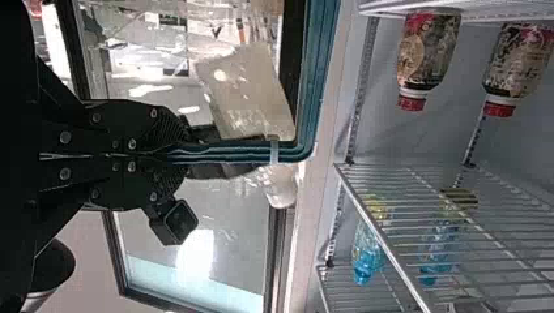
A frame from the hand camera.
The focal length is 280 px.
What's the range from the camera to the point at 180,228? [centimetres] 36.4 centimetres
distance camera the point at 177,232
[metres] 0.357 metres
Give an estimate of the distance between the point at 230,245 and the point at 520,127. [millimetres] 746 millimetres
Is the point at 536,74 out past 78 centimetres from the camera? No
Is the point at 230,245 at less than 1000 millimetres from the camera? Yes
